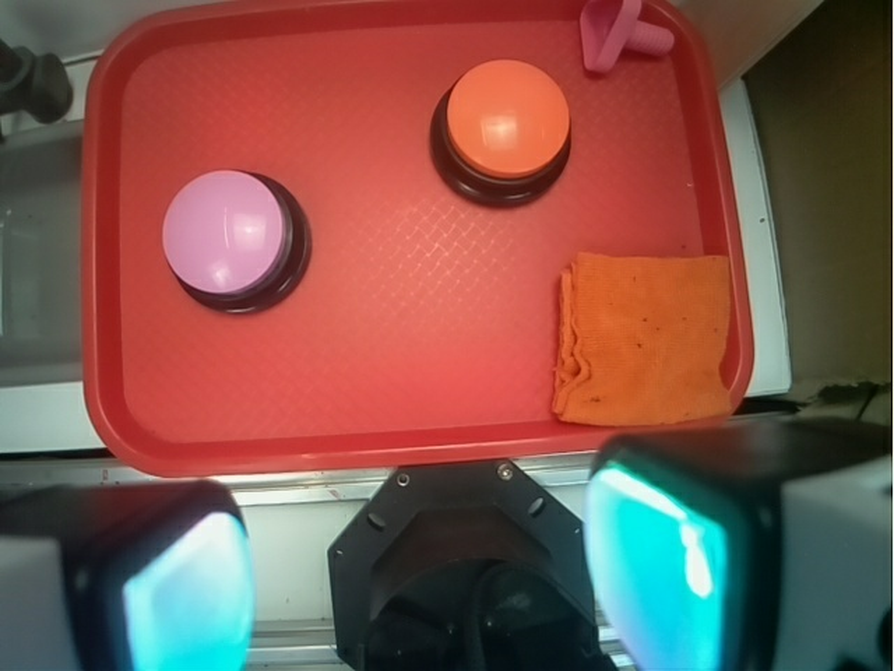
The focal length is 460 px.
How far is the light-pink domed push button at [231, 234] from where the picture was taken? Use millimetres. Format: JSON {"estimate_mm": 253}
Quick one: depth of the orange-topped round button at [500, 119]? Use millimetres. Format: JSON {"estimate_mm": 246}
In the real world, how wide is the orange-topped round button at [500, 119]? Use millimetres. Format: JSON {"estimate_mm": 67}
